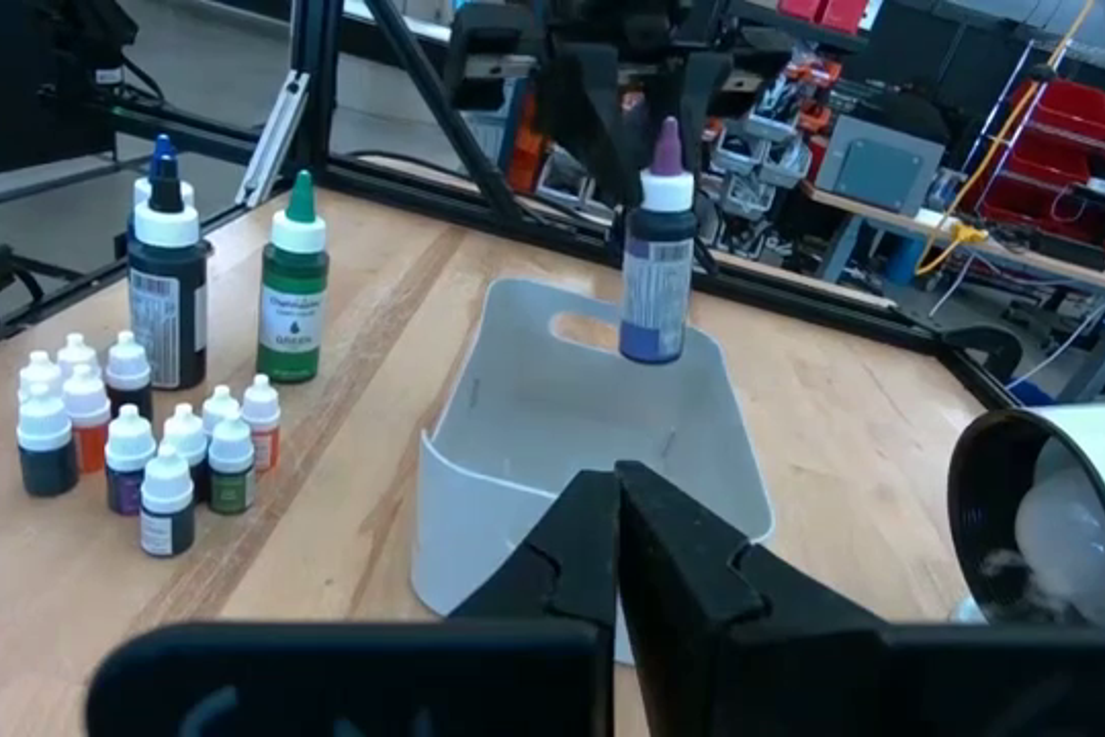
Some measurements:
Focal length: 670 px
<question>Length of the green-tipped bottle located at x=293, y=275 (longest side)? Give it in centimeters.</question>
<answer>11.9 cm</answer>
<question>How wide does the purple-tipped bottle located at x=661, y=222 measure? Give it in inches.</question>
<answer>1.2 in</answer>
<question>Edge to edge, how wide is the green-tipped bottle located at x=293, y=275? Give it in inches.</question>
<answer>1.3 in</answer>
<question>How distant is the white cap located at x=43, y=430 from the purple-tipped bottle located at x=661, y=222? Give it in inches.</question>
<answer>10.9 in</answer>
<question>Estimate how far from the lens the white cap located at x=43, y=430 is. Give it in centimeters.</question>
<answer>26.2 cm</answer>
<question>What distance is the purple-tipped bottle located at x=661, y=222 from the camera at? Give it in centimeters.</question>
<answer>31.2 cm</answer>
